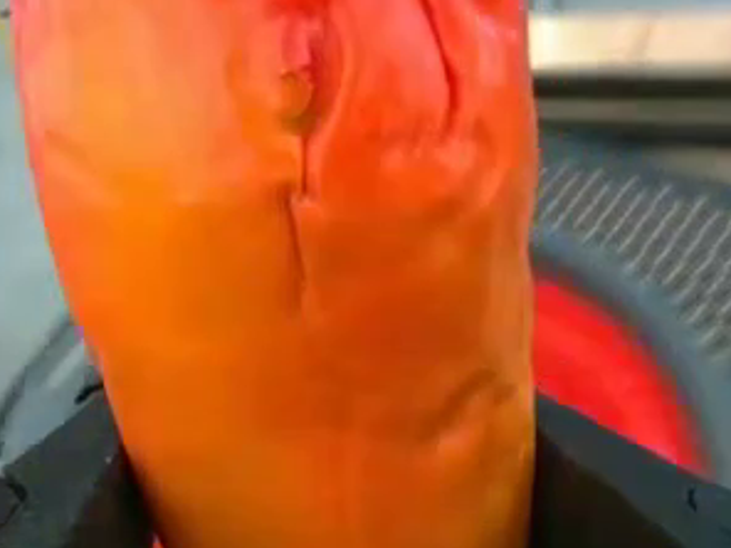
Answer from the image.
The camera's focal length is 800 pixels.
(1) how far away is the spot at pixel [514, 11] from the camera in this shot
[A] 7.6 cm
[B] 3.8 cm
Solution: [A] 7.6 cm
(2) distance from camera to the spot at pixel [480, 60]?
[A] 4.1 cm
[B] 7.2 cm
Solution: [B] 7.2 cm
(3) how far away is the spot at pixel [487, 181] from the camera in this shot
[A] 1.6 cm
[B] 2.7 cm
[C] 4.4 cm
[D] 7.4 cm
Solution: [D] 7.4 cm
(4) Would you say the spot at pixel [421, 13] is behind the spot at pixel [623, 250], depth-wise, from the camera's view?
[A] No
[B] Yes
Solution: [A] No
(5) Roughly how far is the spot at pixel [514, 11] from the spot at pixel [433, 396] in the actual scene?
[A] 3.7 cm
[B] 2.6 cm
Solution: [A] 3.7 cm
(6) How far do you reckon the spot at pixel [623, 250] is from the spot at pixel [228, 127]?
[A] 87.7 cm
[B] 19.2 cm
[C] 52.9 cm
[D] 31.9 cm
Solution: [D] 31.9 cm
